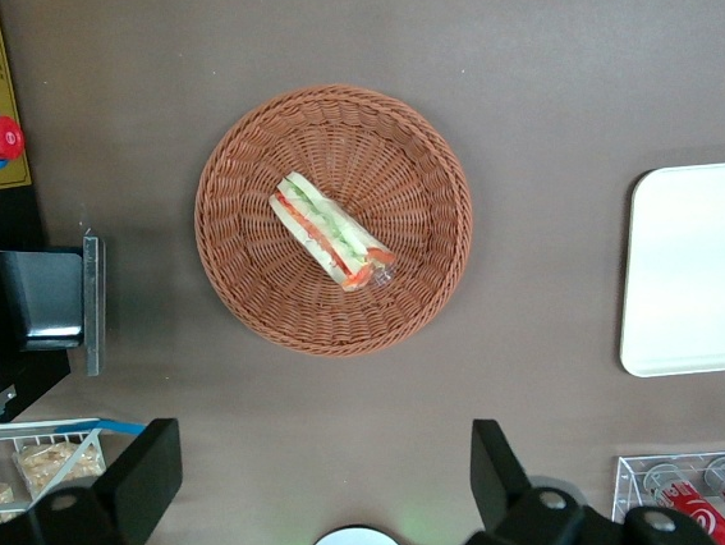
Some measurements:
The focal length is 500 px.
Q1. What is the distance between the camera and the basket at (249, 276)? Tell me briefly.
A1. Around 57.7 cm.

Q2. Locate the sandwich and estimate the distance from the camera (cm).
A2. (331, 229), 48.8 cm

